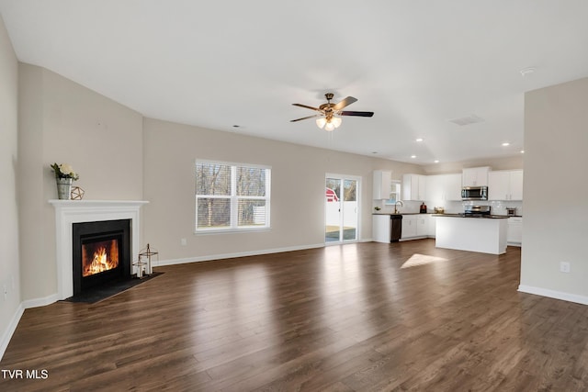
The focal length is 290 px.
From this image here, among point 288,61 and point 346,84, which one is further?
point 346,84

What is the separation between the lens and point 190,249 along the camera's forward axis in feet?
18.6

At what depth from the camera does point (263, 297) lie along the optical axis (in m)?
3.67

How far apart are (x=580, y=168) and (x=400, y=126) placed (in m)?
2.66

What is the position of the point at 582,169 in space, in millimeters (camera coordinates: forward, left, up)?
(3488, -3438, 317)

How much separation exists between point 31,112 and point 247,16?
9.18 feet

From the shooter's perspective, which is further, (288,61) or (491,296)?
(491,296)

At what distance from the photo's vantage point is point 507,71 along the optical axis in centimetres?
324

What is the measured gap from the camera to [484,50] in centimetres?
280

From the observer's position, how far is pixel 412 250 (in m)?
7.55

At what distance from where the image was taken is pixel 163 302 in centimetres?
348

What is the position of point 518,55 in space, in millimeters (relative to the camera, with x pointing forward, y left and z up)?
(2904, -2225, 1393)

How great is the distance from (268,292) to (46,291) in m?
2.59

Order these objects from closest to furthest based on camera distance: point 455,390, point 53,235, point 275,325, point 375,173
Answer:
point 455,390 < point 275,325 < point 53,235 < point 375,173

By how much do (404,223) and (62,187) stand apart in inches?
341

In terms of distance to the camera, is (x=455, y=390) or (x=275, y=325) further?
(x=275, y=325)

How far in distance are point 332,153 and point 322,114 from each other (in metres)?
4.09

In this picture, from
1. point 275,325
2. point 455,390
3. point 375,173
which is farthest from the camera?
point 375,173

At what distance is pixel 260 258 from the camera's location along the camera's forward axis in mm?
6199

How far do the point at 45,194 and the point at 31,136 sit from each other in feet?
2.17

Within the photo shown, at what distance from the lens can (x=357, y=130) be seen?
5.92 metres

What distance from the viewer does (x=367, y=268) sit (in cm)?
536

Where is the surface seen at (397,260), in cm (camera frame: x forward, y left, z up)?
(616, -217, -135)
